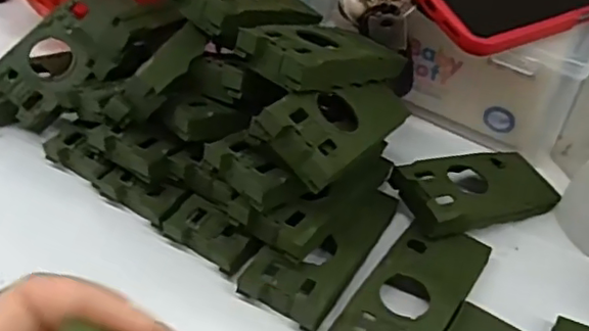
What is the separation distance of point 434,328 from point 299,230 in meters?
0.08

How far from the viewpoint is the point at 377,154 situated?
1.219 ft

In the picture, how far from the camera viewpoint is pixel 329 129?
310 millimetres

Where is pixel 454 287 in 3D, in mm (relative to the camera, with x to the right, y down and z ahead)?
(83, 63, 325)

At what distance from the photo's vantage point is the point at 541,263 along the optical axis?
0.36 meters

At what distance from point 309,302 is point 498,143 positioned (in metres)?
0.20

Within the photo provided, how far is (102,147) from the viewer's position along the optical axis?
0.35 m

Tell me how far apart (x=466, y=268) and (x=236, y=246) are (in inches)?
4.93

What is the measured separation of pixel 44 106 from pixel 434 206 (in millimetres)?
240

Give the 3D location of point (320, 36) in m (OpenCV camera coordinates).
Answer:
(0.014, -0.071, 0.347)

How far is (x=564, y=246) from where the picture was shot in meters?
0.37

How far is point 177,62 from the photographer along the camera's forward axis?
12.97 inches

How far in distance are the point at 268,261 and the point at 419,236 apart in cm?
9.0

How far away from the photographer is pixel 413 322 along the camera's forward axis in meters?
0.31

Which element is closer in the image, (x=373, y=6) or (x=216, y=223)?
(x=216, y=223)

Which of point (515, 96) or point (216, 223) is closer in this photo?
point (216, 223)

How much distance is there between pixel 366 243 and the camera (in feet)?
1.16

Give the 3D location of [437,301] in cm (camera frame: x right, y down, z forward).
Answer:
(7.2, 6.9, 31.7)

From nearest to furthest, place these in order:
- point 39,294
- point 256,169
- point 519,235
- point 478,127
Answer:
point 39,294, point 256,169, point 519,235, point 478,127

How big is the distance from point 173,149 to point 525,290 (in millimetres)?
210

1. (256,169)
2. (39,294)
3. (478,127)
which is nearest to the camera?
(39,294)

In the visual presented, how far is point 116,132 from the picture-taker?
1.155 ft

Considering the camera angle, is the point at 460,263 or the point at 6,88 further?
the point at 6,88
